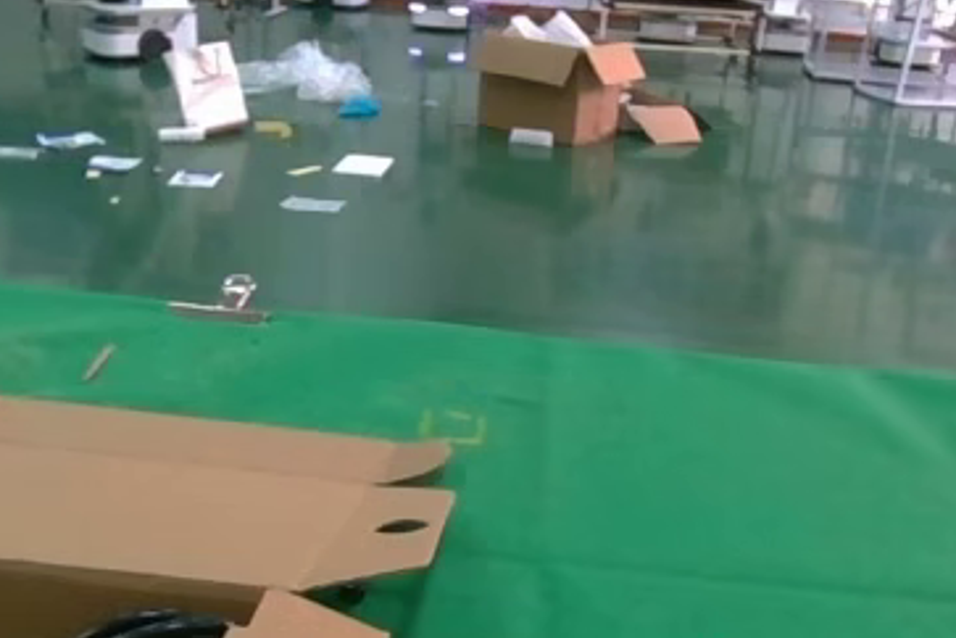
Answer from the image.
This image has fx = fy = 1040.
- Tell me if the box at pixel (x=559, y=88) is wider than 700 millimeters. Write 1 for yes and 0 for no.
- 0
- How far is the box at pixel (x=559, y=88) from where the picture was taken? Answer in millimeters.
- approximately 4069 millimeters
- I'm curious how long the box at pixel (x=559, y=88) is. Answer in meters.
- approximately 0.569 meters
